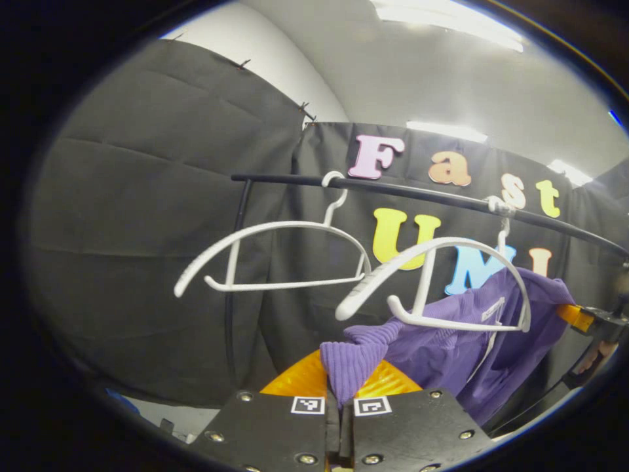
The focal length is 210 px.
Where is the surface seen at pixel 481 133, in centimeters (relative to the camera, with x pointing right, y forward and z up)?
(243.7, 201.4, 180.2)

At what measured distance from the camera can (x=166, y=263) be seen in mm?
664

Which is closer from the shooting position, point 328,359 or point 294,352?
point 328,359

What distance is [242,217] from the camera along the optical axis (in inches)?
17.38

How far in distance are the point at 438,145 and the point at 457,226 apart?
585 millimetres

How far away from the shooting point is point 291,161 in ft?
4.092

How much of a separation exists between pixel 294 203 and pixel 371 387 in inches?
44.17

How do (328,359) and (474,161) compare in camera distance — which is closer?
(328,359)

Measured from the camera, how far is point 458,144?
948 millimetres

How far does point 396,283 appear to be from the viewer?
0.919 m

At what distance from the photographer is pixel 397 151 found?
1.071 m

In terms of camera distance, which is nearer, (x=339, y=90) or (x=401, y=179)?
(x=401, y=179)

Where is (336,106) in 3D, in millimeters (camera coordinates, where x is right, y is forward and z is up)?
(245, 2334, 2004)

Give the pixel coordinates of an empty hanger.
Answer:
(269, 255)

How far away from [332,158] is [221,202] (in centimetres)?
71.2

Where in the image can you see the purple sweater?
(472, 341)

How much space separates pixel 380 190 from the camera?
29.5cm

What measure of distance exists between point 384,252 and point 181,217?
0.940 meters

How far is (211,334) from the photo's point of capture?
82.6 centimetres
